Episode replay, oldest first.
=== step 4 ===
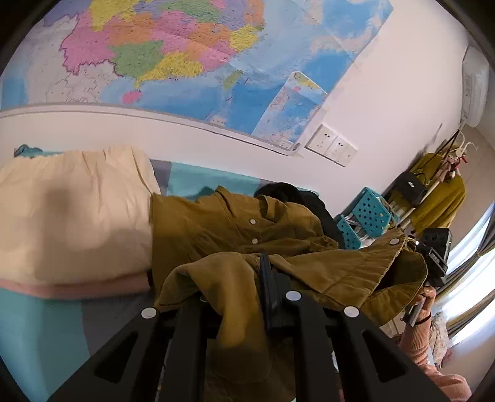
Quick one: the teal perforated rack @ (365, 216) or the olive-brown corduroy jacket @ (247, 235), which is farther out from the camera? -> the teal perforated rack
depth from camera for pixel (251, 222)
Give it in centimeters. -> around 42.5 cm
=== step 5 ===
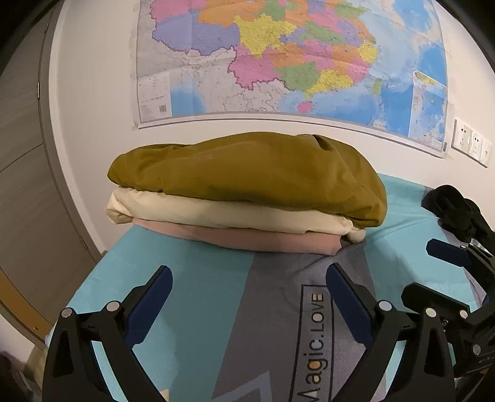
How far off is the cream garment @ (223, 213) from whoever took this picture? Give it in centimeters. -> around 24.9 cm
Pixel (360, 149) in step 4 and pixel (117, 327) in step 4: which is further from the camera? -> pixel (360, 149) in step 4
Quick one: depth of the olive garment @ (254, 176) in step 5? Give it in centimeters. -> around 23.4 cm
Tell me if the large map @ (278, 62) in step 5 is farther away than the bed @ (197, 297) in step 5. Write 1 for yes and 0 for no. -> 1
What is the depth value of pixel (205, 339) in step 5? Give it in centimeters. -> around 16.0 cm
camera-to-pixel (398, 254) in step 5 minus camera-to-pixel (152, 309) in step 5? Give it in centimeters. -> around 16.1 cm
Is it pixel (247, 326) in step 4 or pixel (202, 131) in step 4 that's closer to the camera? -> pixel (247, 326) in step 4
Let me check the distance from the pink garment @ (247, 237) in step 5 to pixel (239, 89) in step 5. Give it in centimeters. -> around 34.8 cm
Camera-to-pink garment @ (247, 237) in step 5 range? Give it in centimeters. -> around 25.1 cm
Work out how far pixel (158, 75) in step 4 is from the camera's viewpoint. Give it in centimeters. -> around 24.1 cm
